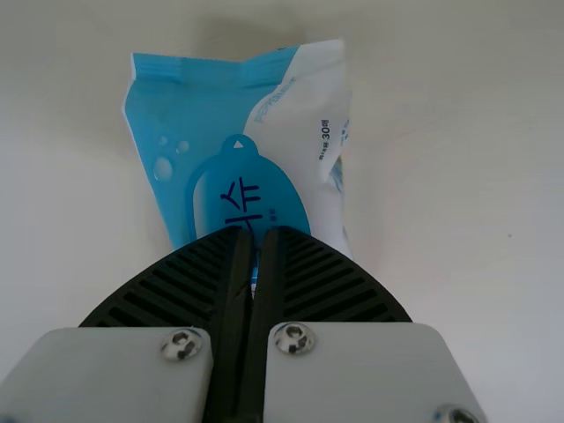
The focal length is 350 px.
I'm trying to figure out if point [156, 84] or point [148, 46] is closer to the camera. Which?
point [156, 84]
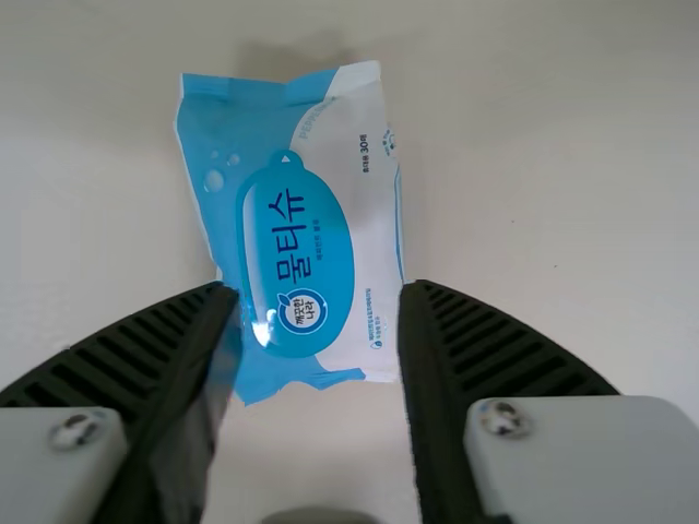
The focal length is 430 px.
I'm trying to figure out if point [632, 417] or point [189, 69] is closer to the camera. Which?
point [632, 417]
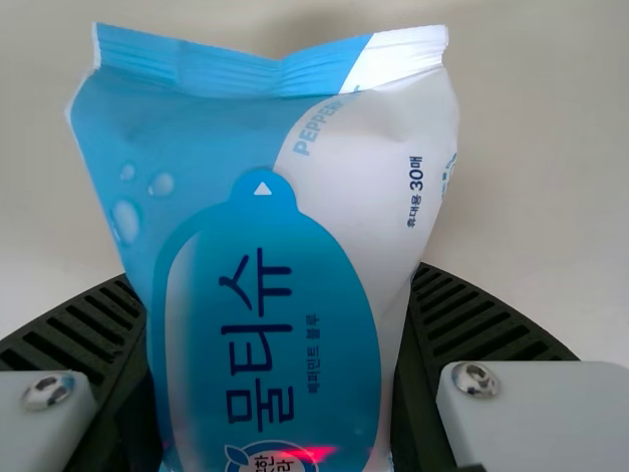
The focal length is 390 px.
I'm trying to figure out if point [158, 202] or point [516, 229] is closer to the camera. Which?
point [158, 202]
